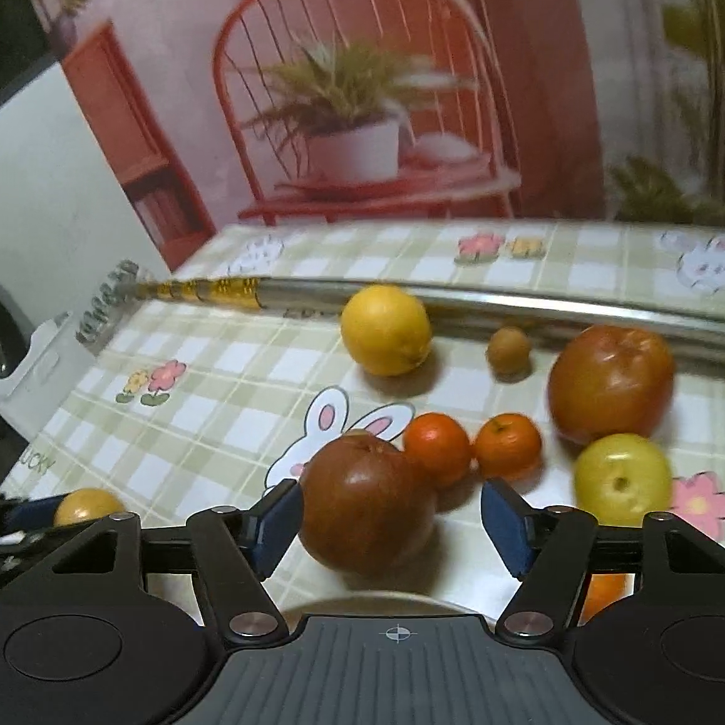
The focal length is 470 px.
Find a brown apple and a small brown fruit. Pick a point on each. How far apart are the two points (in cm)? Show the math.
Brown apple: at (367, 498), depth: about 18.2 cm
Small brown fruit: at (509, 350), depth: about 26.8 cm
Gap in the image plane: about 10.0 cm
Depth gap = 26.8 - 18.2 = 8.6 cm
Distance = sqrt(gap in the image plane^2 + depth gap^2) = sqrt(10.0^2 + 8.6^2) = 13.2 cm
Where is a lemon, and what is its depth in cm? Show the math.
Pixel: (384, 325)
Opposite edges: (371, 285), (400, 374)
Apparent span = sqrt((400 - 371)^2 + (374 - 285)^2) = 94 px
Physical span: about 5.8 cm
Distance = focal length * physical span / apparent span = 470 * 5.8 / 94 = 29.0 cm
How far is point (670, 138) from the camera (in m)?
0.430
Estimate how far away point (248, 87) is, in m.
0.552
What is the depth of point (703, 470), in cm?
19.6
